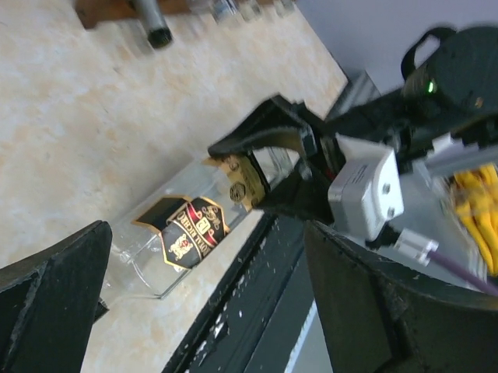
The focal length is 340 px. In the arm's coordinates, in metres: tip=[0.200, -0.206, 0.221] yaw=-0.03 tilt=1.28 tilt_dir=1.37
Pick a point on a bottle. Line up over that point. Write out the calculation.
Bottle: at (174, 228)
Where the gripper would land: (94, 275)
Offset right in the image ≈ 0.043 m
Offset up in the image ≈ 0.032 m
Image right, in the arm's axes = (cos(yaw), sin(yaw)) = (cos(-0.03), sin(-0.03)) = (1.000, -0.030)
Image up, in the arm's axes = (-sin(yaw), cos(yaw)) = (0.030, 1.000)
Move = offset right × image right + offset up × image up = 0.043 × (1.000, -0.030) + 0.032 × (0.030, 1.000) = (0.044, 0.031) m
Target = tip + move = (0.200, -0.206) + (0.044, 0.031) = (0.244, -0.175) m
Distance to move = √(0.044² + 0.031²) = 0.054 m
Lined up before moving (within 0.02 m)? 0.054 ≥ 0.02, so no
